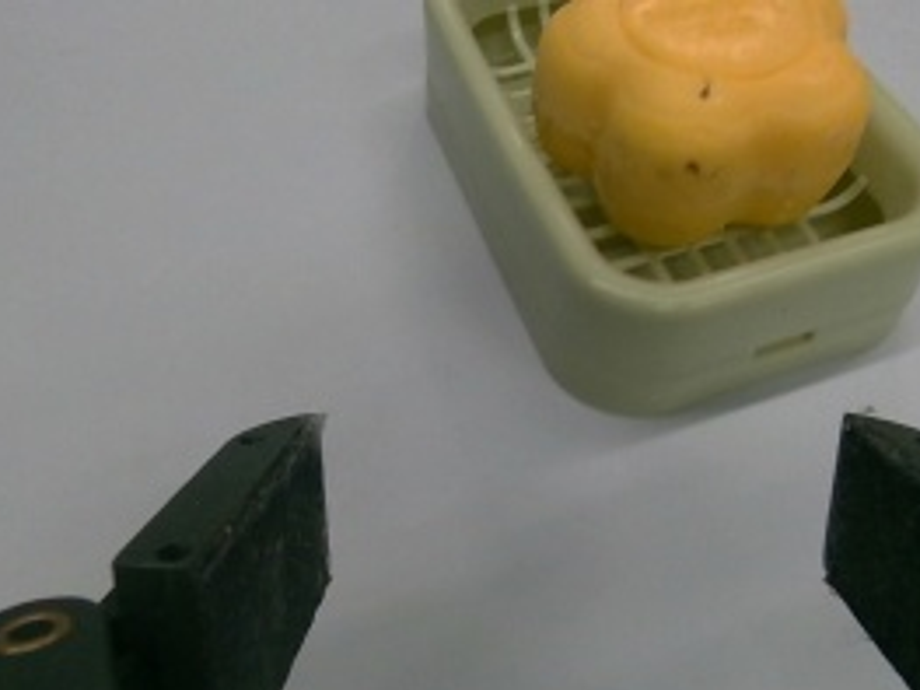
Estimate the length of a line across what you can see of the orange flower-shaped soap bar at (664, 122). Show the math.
Real size ≈ 6.2 cm
Edge pixels: (536, 122), (865, 122)
Size in the image = 865 - 536 = 329 px
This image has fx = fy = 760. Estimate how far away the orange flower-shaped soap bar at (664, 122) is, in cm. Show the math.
Depth = focal length · real size / size in the image = 760 · 6.2 / 329 = 14.3 cm
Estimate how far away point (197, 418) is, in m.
0.159
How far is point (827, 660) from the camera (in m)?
0.133
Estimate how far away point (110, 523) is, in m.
0.147
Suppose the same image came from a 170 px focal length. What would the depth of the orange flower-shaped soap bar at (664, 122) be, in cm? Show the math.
Depth = focal length · real size / size in the image = 170 · 6.2 / 329 = 3.2 cm
